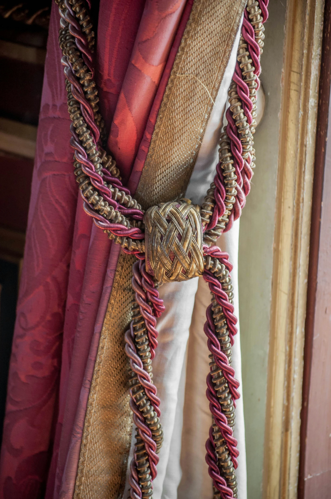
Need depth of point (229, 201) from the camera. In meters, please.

Around 0.348 m

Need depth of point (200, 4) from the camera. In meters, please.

Around 0.336 m

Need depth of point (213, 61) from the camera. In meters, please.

Around 0.347 m

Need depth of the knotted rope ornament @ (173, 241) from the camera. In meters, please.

Around 0.321 m

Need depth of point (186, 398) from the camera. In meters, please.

Around 0.437 m

